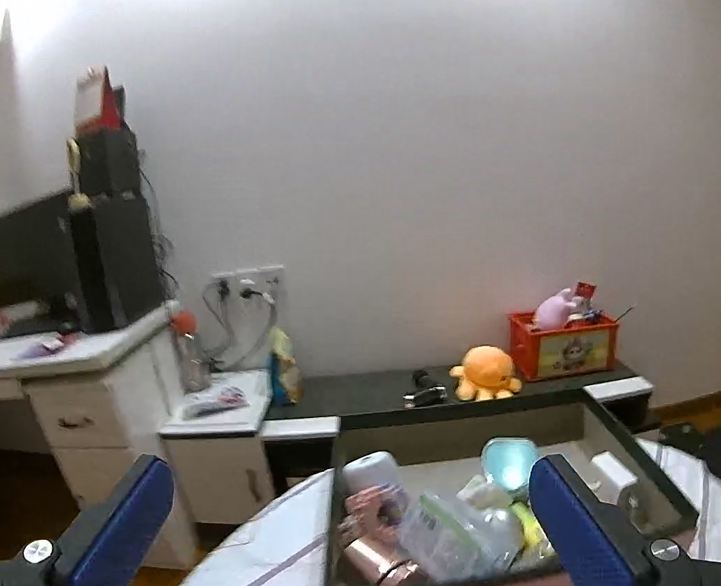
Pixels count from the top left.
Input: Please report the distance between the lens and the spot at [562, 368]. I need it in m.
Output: 1.21m
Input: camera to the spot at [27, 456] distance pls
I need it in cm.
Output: 158cm
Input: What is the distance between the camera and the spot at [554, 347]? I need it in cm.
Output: 120cm
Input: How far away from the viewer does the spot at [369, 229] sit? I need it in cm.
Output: 134cm
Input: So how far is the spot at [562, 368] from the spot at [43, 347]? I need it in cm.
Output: 154cm
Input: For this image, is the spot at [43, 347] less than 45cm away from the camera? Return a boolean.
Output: False
